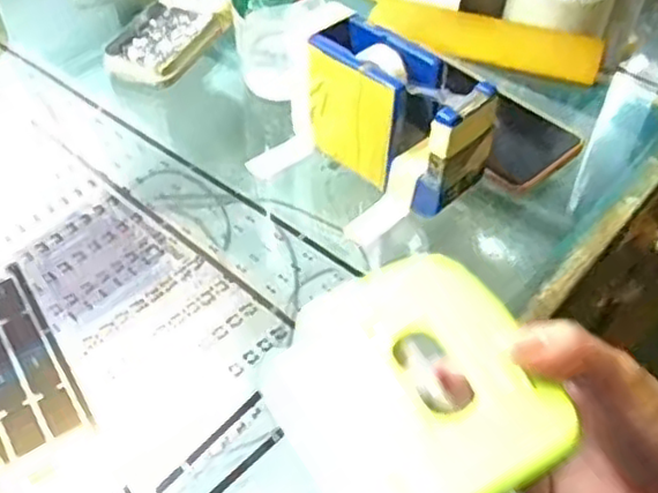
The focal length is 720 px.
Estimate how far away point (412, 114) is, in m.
0.432
